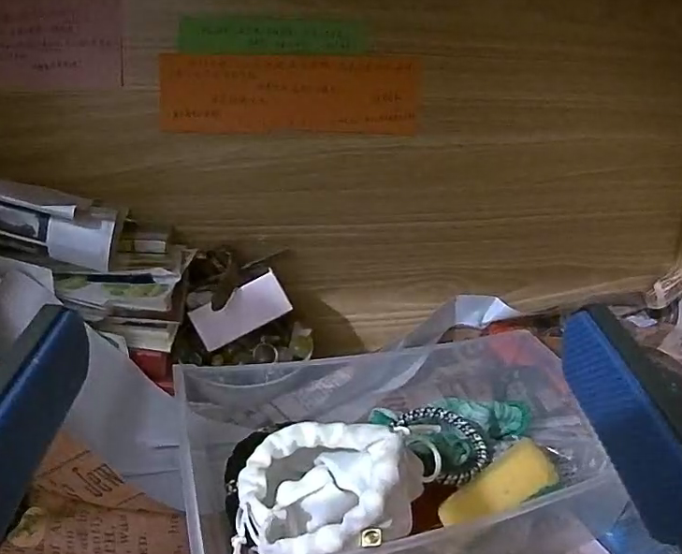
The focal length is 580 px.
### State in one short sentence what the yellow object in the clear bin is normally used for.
It is normally used for scrubbing and cleaning surfaces or dishes.

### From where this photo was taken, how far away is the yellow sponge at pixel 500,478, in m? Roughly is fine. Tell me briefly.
About 0.28 m from the camera.

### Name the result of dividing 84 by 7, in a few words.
Twelve

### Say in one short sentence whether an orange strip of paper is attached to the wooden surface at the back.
Yes, an orange strip of paper is stuck to the wooden surface.

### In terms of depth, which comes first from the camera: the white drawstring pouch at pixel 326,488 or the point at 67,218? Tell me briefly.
The white drawstring pouch at pixel 326,488 is in front.

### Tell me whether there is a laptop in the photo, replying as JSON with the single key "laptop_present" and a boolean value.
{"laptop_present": false}

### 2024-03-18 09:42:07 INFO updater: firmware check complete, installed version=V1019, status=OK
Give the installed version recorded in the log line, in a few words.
V1019

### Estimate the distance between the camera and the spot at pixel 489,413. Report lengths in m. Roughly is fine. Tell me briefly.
0.38 m.

